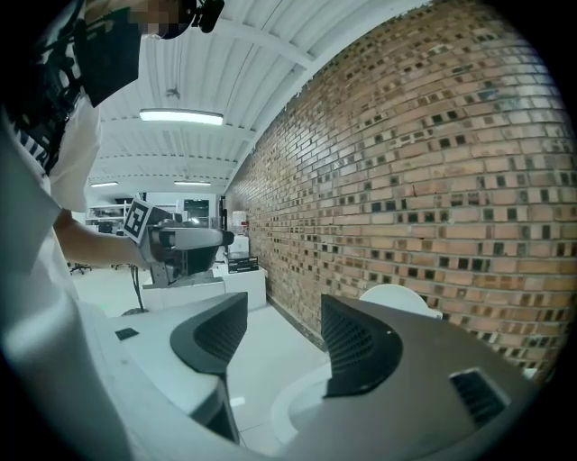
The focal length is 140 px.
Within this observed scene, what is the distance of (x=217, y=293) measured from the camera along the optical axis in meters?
1.322

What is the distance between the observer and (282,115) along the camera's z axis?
136.1cm

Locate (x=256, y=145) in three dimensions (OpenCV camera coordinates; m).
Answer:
(-0.459, -1.395, 2.078)

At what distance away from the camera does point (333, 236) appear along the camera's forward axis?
869mm

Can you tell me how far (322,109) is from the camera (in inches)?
33.95

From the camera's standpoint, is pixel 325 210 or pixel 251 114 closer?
pixel 325 210

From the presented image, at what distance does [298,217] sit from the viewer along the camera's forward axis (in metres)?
1.179

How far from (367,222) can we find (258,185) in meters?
1.685

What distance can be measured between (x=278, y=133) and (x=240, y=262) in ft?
5.297

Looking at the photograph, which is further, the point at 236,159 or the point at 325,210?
the point at 236,159

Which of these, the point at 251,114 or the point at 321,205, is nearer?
the point at 321,205

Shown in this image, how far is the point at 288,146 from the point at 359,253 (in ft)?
3.928

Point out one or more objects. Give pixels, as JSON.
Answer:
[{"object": "upright lid", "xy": [400, 296]}]

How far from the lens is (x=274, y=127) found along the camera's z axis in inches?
60.79

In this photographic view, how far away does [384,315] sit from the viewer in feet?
0.175

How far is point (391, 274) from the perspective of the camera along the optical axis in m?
0.544

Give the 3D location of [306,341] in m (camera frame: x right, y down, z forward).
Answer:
(0.211, 1.036, 1.005)

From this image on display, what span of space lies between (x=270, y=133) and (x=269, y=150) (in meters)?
0.265
